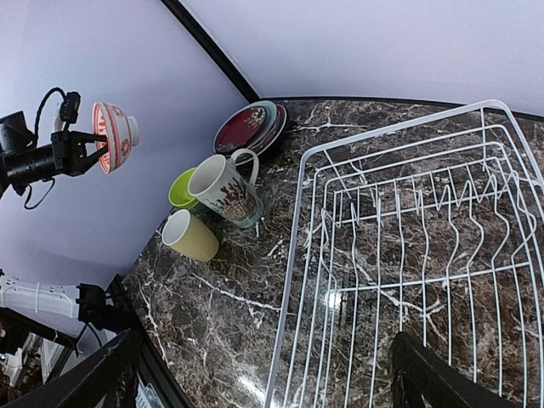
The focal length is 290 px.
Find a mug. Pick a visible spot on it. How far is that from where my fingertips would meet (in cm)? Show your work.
Where the fingertips would meet: at (265, 352), depth ≈ 9.4 cm
Mug: at (218, 186), depth ≈ 49.4 cm
Ahead = object depth − fingertip depth = 49.4 − 9.4 = 40.0 cm
Right of the fingertips ≈ -7.9 cm
Down from the fingertips ≈ -8.3 cm
Straight-line distance = √(ahead² + right² + down²) = √(40.0² + (-7.9)² + (-8.3)²) = 41.6 cm
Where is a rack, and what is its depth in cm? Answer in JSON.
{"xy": [418, 218], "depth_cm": 38.8}
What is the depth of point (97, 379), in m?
0.06
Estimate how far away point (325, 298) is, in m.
0.41
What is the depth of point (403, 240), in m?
0.38
